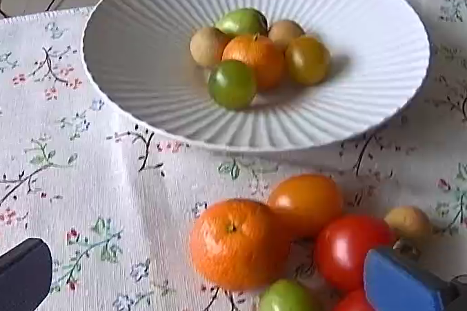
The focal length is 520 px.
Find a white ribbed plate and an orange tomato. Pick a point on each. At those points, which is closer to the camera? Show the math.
White ribbed plate: pixel (155, 16), depth ≈ 33.7 cm
Orange tomato: pixel (307, 203), depth ≈ 22.7 cm
Comparison: 22.7 < 33.7
Closer: orange tomato
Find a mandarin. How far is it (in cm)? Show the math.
Location: (238, 244)
Opposite edges: (189, 233), (289, 256)
Size in the image = sqrt((289 - 189)^2 + (256 - 233)^2) = 103 px
True size ≈ 4.3 cm
Depth = focal length * true size / size in the image = 520 * 4.3 / 103 = 21.7 cm
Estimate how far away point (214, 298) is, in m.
0.222
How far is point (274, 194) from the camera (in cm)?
23.6
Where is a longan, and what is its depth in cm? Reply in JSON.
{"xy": [408, 221], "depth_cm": 21.8}
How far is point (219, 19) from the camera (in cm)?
35.0
